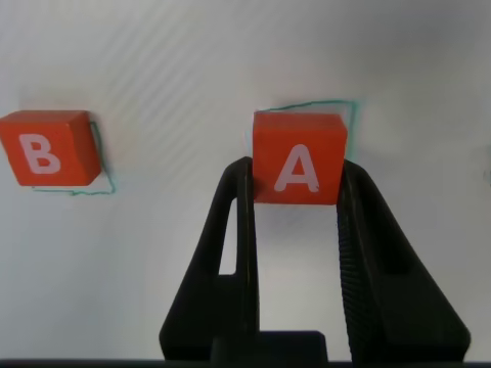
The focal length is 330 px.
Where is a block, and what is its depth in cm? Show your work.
Position in the image: (298, 139)
Opposite edges: (297, 203), (300, 114)
Span in the image = sqrt((300 - 297)^2 + (203 - 114)^2) = 89 px
True span: about 3.3 cm
Distance from the camera = focal length * true span / span in the image = 330 * 3.3 / 89 = 12.2 cm
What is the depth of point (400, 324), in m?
0.067
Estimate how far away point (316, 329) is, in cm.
20.9
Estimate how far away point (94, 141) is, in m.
0.146
